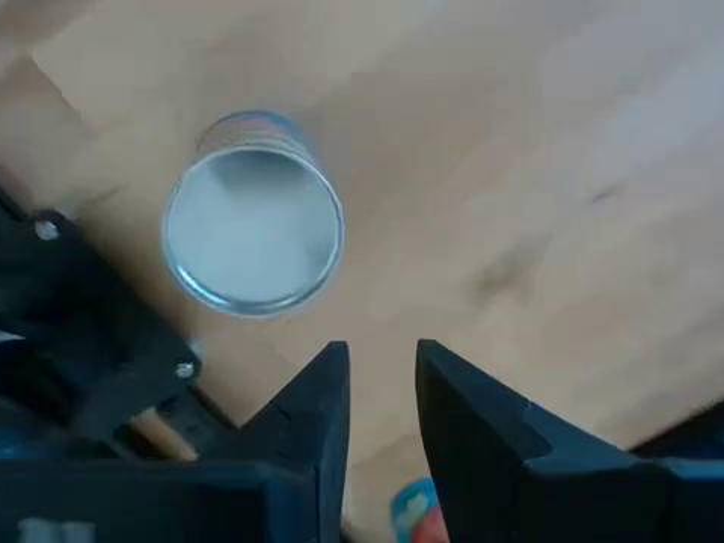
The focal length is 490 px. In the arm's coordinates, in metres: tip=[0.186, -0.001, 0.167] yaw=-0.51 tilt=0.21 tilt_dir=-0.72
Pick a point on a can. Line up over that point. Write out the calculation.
Can: at (252, 231)
Where the gripper would land: (312, 240)
Error right in the image: about -0.023 m
Error up in the image: about 0.004 m
Image right, in the arm's axes = (cos(yaw), sin(yaw)) = (cos(-0.51), sin(-0.51)) = (0.873, -0.488)
Image up, in the arm's axes = (-sin(yaw), cos(yaw)) = (0.488, 0.873)
Move = error right * image right + error up * image up = -0.023 * (0.873, -0.488) + 0.004 * (0.488, 0.873) = (-0.018, 0.015) m
Target = tip + move = (0.186, -0.001) + (-0.018, 0.015) = (0.168, 0.014) m
Distance to move = sqrt((-0.018)^2 + 0.015^2) = 0.023 m
Already lined up (within 0.02 m)? 0.023 >= 0.02, so no
